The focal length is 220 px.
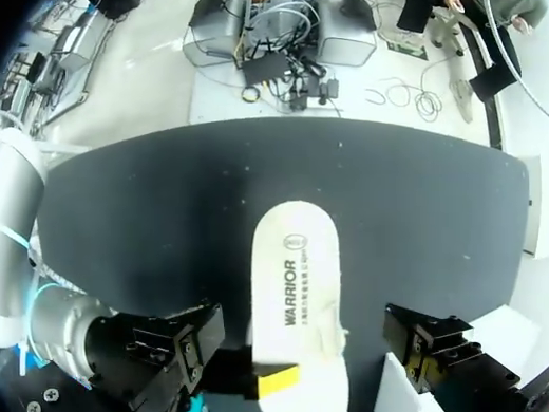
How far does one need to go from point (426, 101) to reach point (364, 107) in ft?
1.572

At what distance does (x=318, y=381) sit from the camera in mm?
144

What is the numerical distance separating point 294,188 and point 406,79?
124.3cm

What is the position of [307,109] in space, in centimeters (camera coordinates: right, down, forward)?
(13.4, -42.8, 91.1)

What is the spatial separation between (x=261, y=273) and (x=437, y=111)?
56.27 inches

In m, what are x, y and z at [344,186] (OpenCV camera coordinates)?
(0.090, -0.026, 0.279)

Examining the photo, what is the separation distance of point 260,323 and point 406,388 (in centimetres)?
28.3

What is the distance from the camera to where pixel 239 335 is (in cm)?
30.0

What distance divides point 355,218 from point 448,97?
1405mm

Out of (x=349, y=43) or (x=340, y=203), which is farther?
(x=349, y=43)

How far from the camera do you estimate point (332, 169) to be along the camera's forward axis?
27.8cm

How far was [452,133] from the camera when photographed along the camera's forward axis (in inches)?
39.15

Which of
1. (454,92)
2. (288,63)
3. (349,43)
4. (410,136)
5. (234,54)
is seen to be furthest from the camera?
(454,92)

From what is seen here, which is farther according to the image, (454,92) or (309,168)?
(454,92)

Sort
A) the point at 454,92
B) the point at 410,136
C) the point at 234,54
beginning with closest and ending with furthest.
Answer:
1. the point at 410,136
2. the point at 234,54
3. the point at 454,92

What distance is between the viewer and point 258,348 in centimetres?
14.7

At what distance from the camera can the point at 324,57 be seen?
0.832 metres

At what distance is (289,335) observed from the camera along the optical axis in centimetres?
15.0

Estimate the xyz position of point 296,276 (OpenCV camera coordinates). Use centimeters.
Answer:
(1.5, 5.1, 15.7)

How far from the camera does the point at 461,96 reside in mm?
966

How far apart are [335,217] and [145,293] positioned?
31.7cm

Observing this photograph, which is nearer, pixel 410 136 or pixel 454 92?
pixel 410 136

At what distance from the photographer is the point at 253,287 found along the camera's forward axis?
15.3 centimetres
